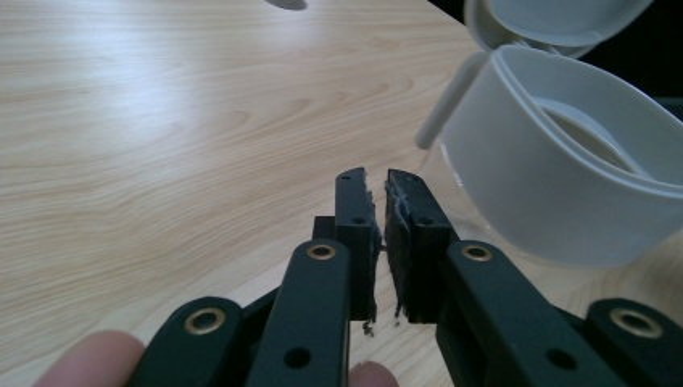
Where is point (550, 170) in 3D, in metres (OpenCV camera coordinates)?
(0.064, -0.007, 0.108)

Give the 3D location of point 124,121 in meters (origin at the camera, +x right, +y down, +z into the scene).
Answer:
(-0.120, -0.040, 0.191)

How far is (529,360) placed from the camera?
0.156 ft

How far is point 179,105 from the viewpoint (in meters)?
0.21

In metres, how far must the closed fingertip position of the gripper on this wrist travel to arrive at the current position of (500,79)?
0.06

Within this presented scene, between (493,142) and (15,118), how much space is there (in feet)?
0.73

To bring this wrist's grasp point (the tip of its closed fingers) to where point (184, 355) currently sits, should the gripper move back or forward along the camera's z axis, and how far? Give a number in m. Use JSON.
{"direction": "back", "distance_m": 0.060}

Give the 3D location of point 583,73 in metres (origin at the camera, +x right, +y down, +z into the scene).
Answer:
(0.102, -0.051, 0.146)

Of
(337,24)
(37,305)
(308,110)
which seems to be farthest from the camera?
(337,24)

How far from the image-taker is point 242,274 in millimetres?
152

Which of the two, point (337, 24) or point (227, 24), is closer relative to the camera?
point (227, 24)

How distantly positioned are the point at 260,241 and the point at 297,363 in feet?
0.40

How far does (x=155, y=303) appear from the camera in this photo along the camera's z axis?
0.441 feet

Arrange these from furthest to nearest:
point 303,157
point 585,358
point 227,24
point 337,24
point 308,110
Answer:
point 337,24 → point 227,24 → point 308,110 → point 303,157 → point 585,358

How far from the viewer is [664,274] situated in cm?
23.7

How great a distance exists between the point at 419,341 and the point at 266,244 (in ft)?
0.27

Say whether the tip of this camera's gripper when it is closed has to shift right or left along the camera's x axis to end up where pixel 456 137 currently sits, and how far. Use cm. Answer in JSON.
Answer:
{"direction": "right", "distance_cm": 3.6}

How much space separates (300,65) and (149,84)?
116mm

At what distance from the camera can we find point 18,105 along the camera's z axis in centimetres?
17.8

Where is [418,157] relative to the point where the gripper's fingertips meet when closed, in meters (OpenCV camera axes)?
(0.044, -0.028, 0.135)

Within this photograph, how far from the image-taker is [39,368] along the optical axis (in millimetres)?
112

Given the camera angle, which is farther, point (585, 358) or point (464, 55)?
point (464, 55)

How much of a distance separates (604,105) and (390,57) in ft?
0.75

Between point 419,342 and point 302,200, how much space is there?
0.09 metres

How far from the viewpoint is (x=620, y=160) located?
14.3cm

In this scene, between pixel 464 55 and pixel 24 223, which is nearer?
pixel 24 223

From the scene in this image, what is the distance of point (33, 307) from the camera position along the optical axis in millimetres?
122
